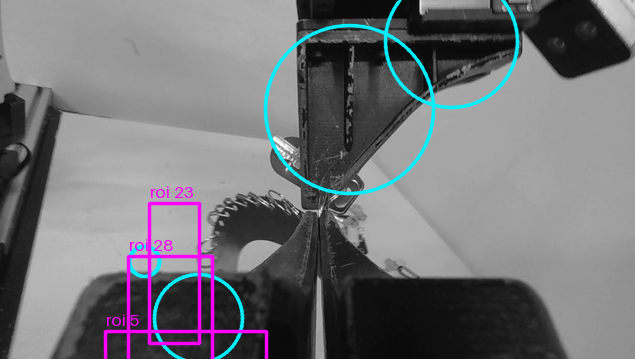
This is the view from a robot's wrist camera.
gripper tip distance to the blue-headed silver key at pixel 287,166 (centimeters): 3.4
